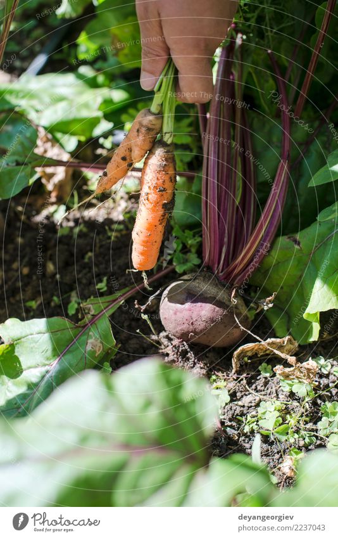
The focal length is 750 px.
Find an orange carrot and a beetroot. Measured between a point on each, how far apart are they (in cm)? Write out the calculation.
Orange carrot: pixel (153, 204), depth ≈ 72.8 cm
Beetroot: pixel (202, 311), depth ≈ 72.5 cm
Difference across the image ≈ 11.4 cm
Depth difference = 72.8 - 72.5 = 0.3 cm
Straight-line distance = sqrt(difference across the image^2 + depth difference^2) = sqrt(11.4^2 + 0.3^2) = 11.4 cm
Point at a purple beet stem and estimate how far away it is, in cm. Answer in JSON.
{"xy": [234, 169], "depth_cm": 77.6}
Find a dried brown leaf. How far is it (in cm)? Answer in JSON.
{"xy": [52, 172], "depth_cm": 90.7}
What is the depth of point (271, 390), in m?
0.702
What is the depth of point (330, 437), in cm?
65.1
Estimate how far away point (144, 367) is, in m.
0.718
